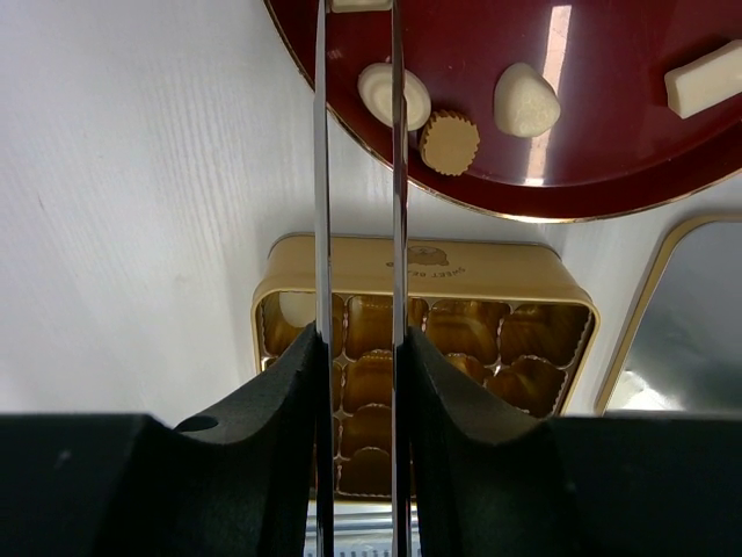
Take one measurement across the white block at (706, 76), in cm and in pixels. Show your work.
Physical size ≈ 2.4 cm
Endpoints: (698, 59), (719, 103)
Size in pixels = √((719 − 698)² + (103 − 59)²) = 49 px
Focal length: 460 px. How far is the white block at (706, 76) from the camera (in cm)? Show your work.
Depth = focal length × physical size / size in pixels = 460 × 2.4 / 49 = 22.5 cm
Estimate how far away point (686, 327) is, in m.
0.310
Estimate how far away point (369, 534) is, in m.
0.437
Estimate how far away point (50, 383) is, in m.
0.331
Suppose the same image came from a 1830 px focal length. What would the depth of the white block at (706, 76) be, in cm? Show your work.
Depth = focal length × physical size / size in pixels = 1830 × 2.4 / 49 = 89.6 cm
